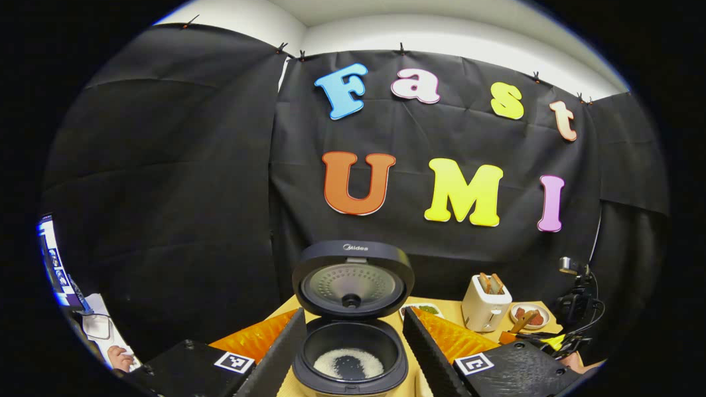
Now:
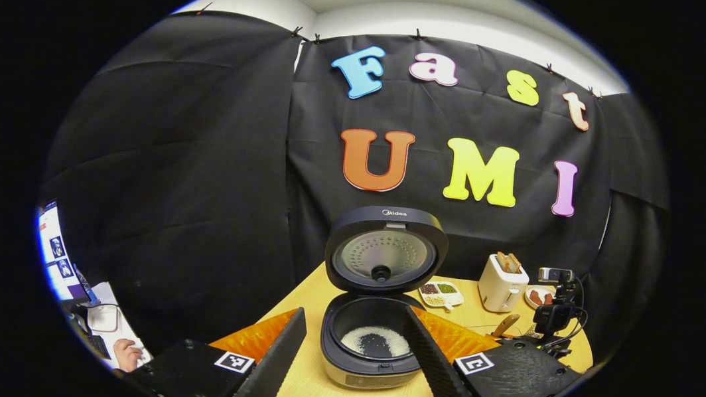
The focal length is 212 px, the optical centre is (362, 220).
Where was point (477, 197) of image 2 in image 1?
[459, 218]
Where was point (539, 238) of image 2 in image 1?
[524, 255]
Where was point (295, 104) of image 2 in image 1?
[278, 125]
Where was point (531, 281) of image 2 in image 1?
[516, 299]
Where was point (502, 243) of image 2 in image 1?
[486, 263]
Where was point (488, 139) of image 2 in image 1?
[470, 158]
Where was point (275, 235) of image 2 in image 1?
[259, 256]
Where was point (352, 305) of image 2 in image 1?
[325, 329]
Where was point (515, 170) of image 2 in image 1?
[498, 188]
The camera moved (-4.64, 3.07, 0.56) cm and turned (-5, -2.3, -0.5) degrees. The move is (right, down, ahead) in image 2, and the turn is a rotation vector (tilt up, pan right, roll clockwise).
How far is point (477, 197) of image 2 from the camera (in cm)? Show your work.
Match in image 1: (459, 218)
Lens distortion: too large to triangulate
Depth by eye: about 79.7 cm
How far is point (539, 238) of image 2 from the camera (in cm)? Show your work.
Match in image 1: (524, 255)
Lens distortion: too large to triangulate
Depth by eye: about 71.4 cm
